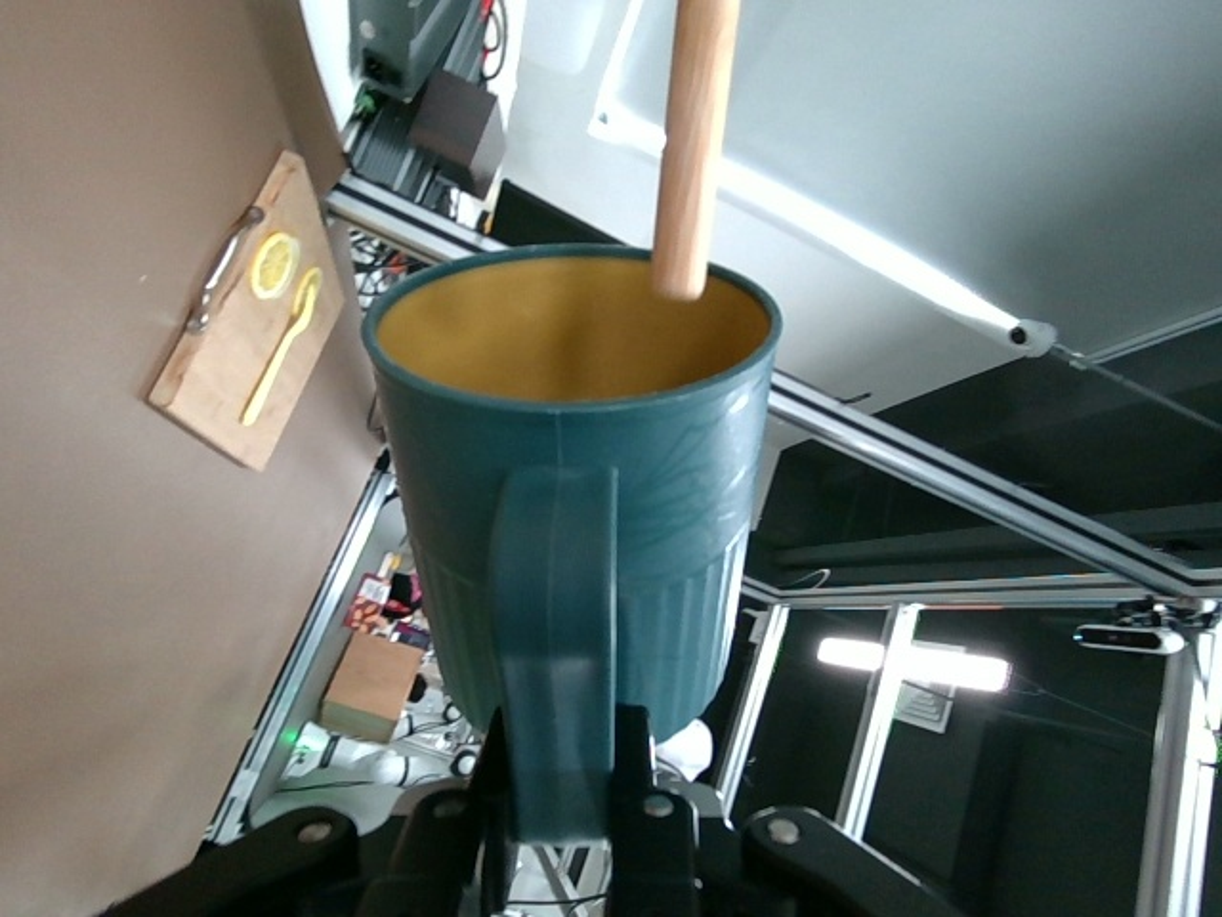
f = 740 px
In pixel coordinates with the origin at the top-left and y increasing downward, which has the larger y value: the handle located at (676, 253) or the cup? the cup
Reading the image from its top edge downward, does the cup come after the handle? yes
